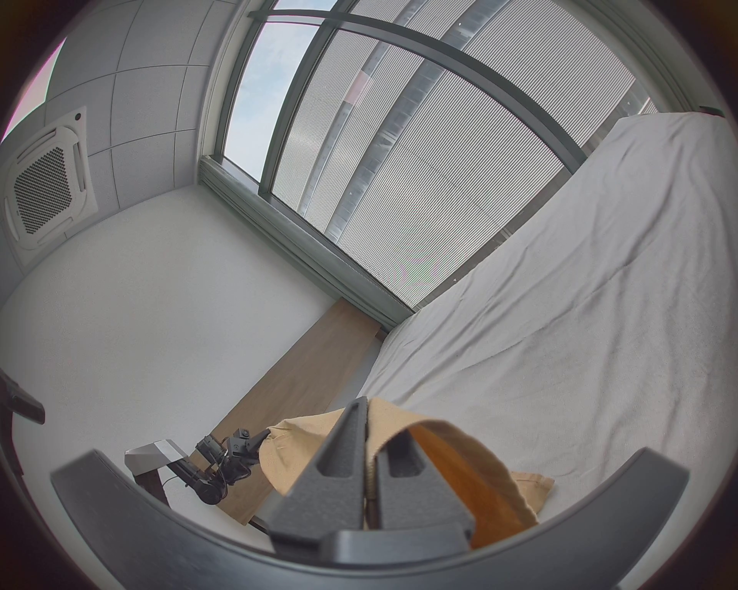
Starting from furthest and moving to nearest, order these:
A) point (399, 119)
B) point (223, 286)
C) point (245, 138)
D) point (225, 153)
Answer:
1. point (225, 153)
2. point (245, 138)
3. point (223, 286)
4. point (399, 119)

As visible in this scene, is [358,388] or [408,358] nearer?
[408,358]

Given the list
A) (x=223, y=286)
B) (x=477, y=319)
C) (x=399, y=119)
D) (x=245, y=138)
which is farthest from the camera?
(x=245, y=138)

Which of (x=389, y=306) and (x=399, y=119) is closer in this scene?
(x=399, y=119)

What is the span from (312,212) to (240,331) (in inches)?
40.34

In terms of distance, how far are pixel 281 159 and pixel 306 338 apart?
140.9 centimetres

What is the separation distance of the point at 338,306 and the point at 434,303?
28.10 inches

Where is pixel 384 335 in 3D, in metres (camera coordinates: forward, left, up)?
(1.548, -0.127, -0.314)

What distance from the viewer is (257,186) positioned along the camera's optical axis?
5.096 feet

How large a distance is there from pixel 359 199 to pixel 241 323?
3.651 feet

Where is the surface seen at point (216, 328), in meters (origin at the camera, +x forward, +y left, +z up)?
(1.013, 0.919, -0.197)

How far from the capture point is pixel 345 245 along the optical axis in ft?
4.933

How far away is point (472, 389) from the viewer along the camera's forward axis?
42.8cm

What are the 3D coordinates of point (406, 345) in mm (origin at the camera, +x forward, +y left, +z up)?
(1042, -204, -270)

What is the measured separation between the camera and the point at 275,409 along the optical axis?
35.02 inches

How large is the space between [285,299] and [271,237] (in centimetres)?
56.0

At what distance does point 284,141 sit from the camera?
4.010ft

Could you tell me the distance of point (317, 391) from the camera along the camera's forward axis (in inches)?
41.35

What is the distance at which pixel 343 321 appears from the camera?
1.448 m

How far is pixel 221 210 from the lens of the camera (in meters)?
1.571

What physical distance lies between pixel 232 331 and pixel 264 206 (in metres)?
0.987

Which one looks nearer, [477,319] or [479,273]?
[477,319]

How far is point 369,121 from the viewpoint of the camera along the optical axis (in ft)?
3.134
